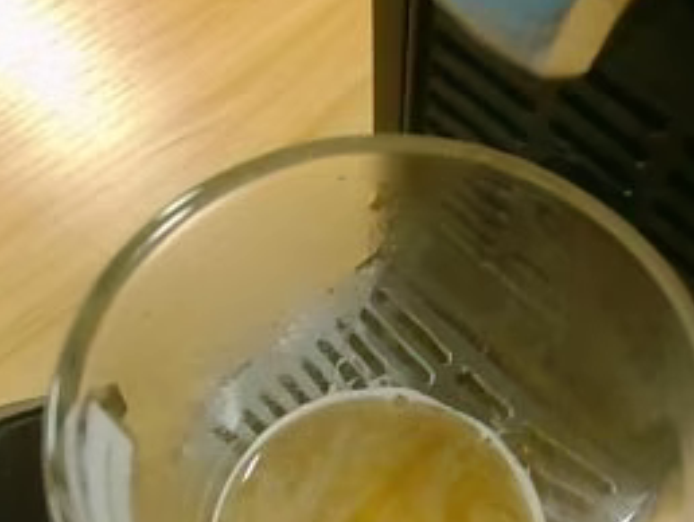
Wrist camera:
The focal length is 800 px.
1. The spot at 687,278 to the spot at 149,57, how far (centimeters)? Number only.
19.2
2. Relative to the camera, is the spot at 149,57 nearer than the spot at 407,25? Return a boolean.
False
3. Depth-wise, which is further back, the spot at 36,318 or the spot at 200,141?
spot at 200,141
